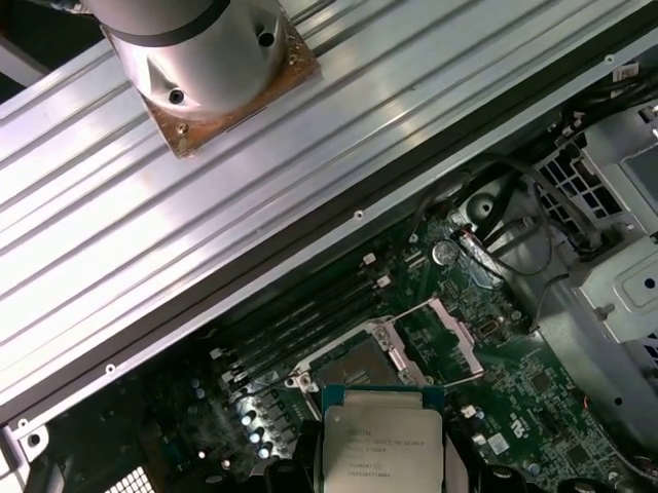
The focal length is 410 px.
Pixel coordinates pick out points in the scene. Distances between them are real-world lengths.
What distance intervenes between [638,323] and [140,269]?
0.383 meters

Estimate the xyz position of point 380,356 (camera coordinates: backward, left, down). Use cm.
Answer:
(-32.3, -4.1, 8.4)

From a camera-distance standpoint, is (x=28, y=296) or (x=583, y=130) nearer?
(x=583, y=130)

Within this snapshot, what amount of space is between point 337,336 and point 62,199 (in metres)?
0.292

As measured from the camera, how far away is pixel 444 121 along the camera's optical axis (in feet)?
1.222

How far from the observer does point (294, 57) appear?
0.373 m

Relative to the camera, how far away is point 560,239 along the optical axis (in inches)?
13.21

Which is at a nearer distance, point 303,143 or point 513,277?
point 513,277

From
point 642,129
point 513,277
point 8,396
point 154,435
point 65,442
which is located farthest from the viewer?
point 8,396

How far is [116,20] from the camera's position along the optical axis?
271mm

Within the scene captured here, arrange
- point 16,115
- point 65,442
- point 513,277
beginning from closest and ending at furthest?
point 65,442, point 513,277, point 16,115

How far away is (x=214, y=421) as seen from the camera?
331mm

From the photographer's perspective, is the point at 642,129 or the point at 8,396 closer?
the point at 642,129

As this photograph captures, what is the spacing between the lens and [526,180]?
0.338m

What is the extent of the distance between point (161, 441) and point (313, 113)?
1.016ft

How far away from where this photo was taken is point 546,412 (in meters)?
0.311

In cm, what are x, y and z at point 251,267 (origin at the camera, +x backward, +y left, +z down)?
(-19.1, 3.6, 0.8)

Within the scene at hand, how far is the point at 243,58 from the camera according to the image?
1.085ft

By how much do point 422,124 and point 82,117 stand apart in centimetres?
32.8

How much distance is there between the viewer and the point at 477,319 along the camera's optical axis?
0.324 m

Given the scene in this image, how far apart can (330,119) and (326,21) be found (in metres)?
0.099

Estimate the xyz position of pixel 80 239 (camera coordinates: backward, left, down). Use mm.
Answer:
(-382, 234, -10)

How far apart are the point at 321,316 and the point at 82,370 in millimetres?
178
